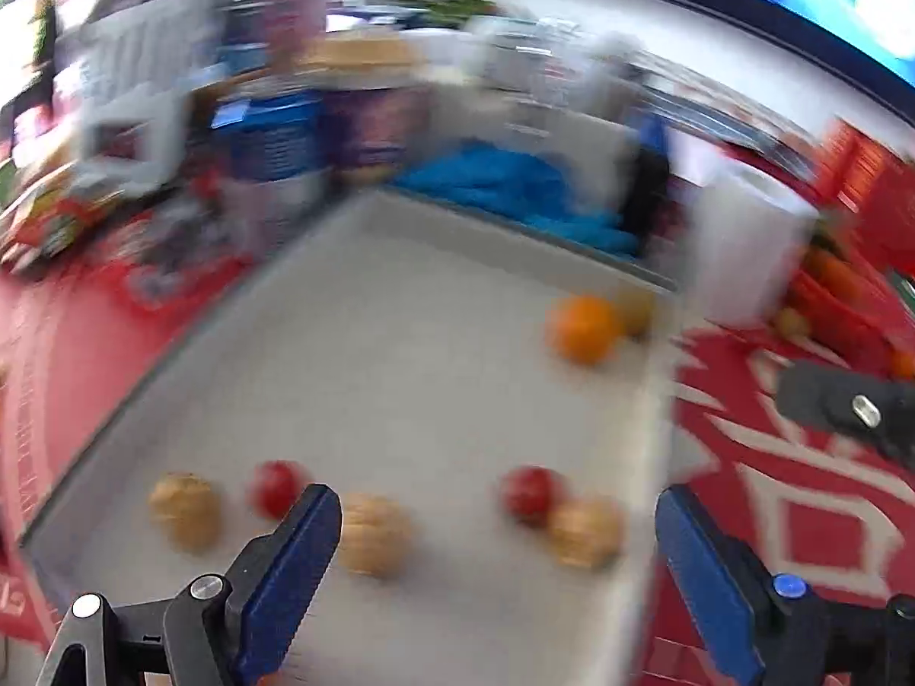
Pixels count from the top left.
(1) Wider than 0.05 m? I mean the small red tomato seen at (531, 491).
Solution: no
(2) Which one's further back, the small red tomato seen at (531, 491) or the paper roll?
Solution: The paper roll is further.
